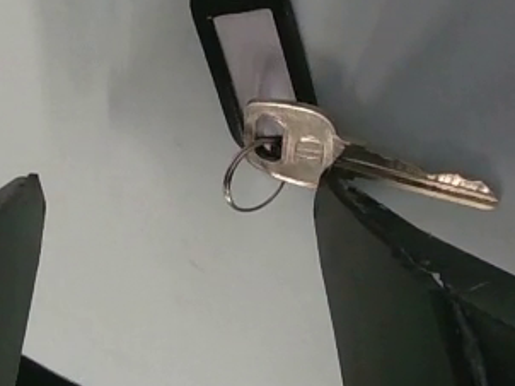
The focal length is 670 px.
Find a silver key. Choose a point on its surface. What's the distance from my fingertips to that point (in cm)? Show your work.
Where the fingertips would meet: pixel (179, 189), depth ≈ 14.9 cm
Silver key: pixel (311, 147), depth ≈ 14.2 cm
Forward = object depth − fingertip depth = 14.2 − 14.9 = -0.7 cm
Right of the fingertips ≈ 2.8 cm
Down from the fingertips ≈ -1.0 cm
Total distance = √(forward² + right² + down²) = √((-0.7)² + 2.8² + (-1.0)²) = 3.1 cm
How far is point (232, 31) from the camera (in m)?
0.139
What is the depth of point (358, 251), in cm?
11.4
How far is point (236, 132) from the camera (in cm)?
15.3
